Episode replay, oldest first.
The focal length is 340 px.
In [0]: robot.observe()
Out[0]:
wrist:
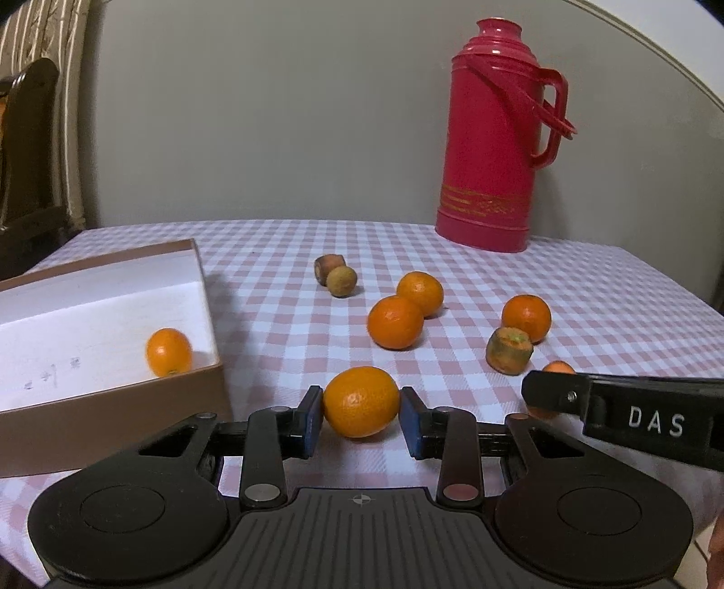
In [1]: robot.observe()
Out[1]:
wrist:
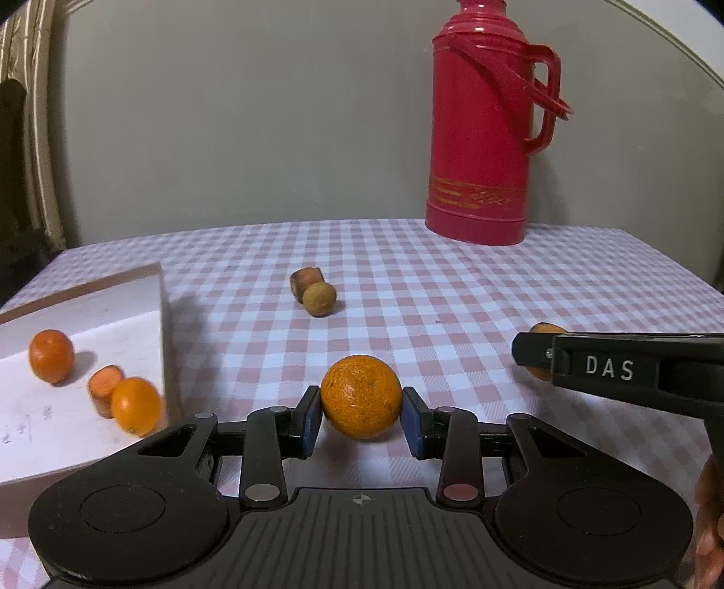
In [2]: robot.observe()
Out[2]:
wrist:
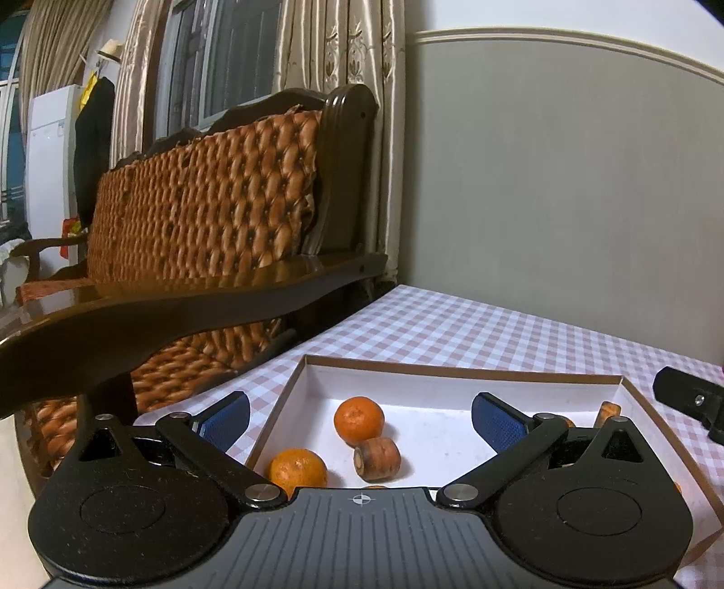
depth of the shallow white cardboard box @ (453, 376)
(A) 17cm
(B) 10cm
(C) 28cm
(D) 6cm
(C)
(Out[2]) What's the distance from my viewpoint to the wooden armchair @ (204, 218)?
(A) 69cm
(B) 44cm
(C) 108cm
(A)
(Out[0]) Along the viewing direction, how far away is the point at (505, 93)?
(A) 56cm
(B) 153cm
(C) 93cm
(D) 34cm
(D)
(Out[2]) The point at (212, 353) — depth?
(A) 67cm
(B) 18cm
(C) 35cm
(A)
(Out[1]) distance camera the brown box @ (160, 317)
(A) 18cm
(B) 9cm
(A)
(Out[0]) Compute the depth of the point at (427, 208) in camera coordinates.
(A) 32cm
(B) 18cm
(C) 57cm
(C)
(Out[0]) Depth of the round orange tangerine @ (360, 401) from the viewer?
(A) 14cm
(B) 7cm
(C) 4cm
(A)
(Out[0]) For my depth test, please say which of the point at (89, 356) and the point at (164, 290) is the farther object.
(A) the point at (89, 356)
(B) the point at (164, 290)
(B)
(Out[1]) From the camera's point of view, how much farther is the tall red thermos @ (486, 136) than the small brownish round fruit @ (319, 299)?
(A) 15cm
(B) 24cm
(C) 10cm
(C)
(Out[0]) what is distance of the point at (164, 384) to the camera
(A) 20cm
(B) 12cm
(B)
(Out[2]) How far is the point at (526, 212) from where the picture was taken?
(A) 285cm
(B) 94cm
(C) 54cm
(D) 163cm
(C)
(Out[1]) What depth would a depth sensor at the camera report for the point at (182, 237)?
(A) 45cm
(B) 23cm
(A)
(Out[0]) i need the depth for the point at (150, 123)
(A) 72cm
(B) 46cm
(B)
